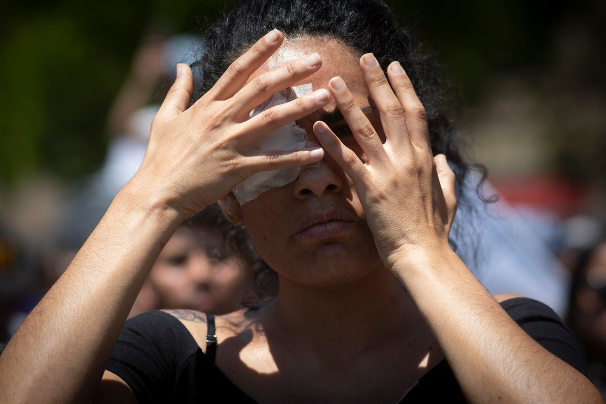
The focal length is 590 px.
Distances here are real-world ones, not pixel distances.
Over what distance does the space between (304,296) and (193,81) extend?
960mm

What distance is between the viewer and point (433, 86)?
8.57 feet

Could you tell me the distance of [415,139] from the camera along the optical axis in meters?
1.84

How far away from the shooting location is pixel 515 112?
16.5m

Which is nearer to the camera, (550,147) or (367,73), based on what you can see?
(367,73)

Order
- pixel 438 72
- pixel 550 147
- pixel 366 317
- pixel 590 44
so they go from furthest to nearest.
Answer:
pixel 550 147, pixel 590 44, pixel 438 72, pixel 366 317

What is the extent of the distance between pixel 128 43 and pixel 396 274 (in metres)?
7.57

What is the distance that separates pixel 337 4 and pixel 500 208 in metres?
2.11

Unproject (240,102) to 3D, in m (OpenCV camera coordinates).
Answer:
(-0.19, -0.30, 1.75)

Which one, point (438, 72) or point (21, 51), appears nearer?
point (438, 72)

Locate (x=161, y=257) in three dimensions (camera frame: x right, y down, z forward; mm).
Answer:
(-938, 371, 3928)

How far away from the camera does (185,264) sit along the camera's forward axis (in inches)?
156

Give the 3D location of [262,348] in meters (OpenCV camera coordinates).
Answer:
(-0.15, 0.55, 2.22)

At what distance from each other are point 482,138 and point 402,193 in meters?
2.06

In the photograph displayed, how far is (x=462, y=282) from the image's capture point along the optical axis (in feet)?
5.49

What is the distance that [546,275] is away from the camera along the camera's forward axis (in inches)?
162

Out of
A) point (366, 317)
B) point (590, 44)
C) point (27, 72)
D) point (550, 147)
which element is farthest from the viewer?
point (550, 147)

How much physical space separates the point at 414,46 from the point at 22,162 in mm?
7448

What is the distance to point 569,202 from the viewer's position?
601 inches

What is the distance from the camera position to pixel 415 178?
70.5 inches

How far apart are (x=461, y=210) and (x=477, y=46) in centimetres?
544

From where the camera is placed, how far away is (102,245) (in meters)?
1.74
